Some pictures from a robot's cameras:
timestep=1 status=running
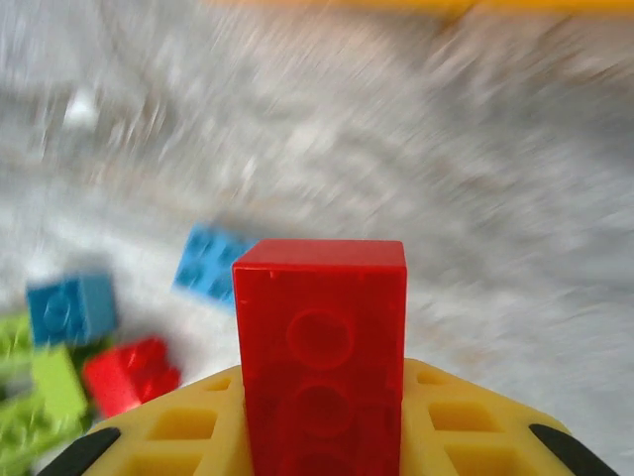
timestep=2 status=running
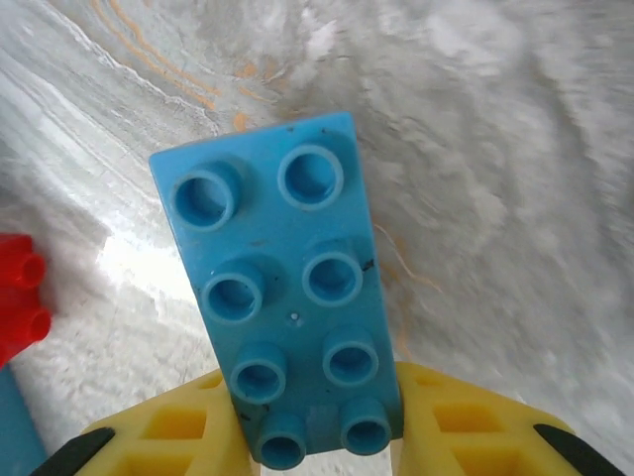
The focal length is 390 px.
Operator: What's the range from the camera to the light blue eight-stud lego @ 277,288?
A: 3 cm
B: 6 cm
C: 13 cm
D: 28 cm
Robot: B
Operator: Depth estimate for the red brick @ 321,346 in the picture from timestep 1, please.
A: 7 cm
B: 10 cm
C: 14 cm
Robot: A
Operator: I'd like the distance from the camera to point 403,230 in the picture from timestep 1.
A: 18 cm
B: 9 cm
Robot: A
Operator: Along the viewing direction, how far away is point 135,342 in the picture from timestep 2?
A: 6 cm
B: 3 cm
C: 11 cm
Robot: C
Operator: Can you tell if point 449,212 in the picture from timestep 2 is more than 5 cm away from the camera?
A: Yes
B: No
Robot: A
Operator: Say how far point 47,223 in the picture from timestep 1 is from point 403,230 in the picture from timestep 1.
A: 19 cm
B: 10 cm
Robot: A
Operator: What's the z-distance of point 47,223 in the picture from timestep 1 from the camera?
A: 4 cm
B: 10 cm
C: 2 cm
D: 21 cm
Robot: D
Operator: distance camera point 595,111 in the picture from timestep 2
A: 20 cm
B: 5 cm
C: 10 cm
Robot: C
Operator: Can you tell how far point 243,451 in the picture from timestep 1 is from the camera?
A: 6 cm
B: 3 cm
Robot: A
